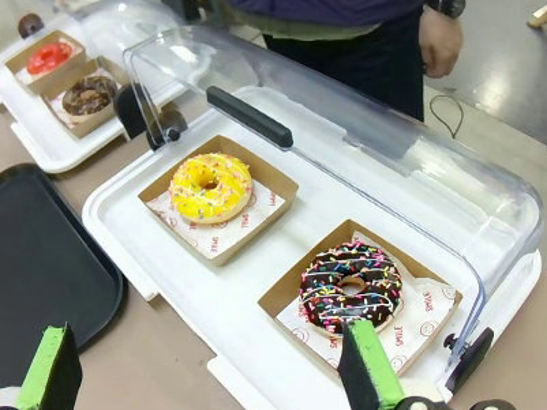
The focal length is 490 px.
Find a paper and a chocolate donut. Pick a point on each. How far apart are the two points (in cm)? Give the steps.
Paper: pixel (210, 240), depth ~ 53.1 cm
Chocolate donut: pixel (359, 264), depth ~ 43.7 cm
Offset in the image plane ~ 14.1 cm
Depth offset = 53.1 - 43.7 = 9.4 cm
Straight-line distance = sqrt(offset in the image plane**2 + depth offset**2) = sqrt(14.1**2 + 9.4**2) = 16.9 cm
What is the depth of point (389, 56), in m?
0.745
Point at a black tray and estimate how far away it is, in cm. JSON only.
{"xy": [8, 267], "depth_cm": 57.6}
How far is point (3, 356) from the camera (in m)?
0.490
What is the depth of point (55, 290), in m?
0.538
